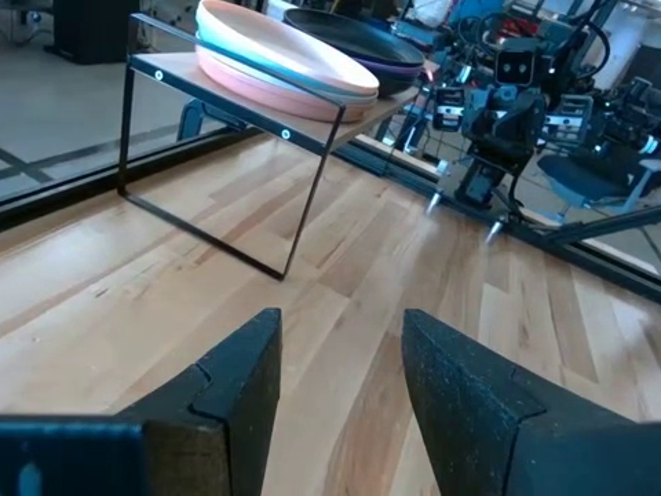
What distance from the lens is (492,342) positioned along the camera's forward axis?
47.6cm

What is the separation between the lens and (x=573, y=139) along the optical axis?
54.1cm

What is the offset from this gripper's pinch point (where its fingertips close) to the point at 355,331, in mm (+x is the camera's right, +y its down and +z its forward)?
(19, 57, 306)

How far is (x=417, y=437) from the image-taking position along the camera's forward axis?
0.338 m

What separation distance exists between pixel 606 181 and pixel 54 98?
3174 mm

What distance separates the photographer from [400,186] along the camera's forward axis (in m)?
0.775

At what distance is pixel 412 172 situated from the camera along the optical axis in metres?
0.802

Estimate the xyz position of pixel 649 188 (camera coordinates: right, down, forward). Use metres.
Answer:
(1.538, -0.289, 2.218)

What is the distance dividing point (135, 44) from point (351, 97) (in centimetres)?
19.6

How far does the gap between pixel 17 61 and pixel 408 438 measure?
146.07 inches

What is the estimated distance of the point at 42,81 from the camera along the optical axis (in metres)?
2.807

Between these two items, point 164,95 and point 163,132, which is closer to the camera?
point 163,132

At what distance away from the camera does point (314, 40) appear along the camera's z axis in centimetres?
44.8

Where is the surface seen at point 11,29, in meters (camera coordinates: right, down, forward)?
(-2.441, -1.674, 3.272)

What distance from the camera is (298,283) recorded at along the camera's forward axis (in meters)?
0.447

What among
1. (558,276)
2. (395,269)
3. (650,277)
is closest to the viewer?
(395,269)

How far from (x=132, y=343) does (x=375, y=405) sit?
18.9cm

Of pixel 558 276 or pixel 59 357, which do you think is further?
pixel 558 276

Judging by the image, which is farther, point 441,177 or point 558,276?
point 441,177

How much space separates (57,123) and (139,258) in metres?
2.521

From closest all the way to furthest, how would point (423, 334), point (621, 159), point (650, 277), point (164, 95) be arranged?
point (423, 334)
point (650, 277)
point (621, 159)
point (164, 95)

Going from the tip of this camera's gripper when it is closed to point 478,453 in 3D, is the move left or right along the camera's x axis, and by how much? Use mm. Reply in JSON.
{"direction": "right", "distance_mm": 19}

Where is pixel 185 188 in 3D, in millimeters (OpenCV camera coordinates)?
(-173, -71, 523)

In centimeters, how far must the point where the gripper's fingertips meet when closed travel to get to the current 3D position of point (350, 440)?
23.7

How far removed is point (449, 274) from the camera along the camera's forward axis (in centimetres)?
56.8

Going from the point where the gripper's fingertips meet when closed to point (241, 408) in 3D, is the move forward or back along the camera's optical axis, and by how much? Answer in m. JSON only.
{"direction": "back", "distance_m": 0.047}

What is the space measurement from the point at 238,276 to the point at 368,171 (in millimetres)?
428
